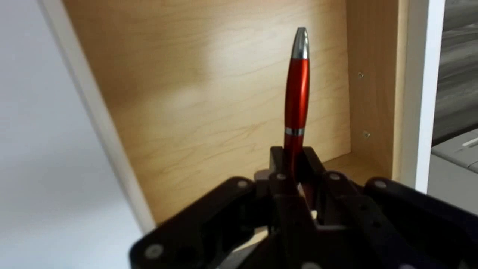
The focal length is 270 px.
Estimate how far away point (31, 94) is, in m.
0.138
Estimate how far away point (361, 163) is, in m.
0.394
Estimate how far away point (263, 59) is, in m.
0.334
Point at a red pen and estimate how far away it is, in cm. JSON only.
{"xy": [297, 76], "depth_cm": 14.8}
